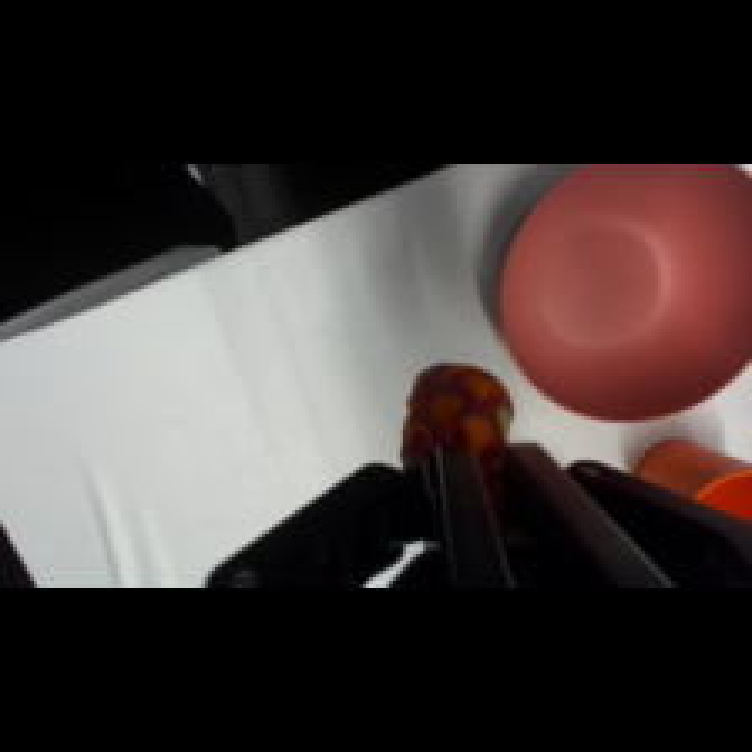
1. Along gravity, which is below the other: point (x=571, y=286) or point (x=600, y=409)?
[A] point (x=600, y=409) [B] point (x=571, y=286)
B
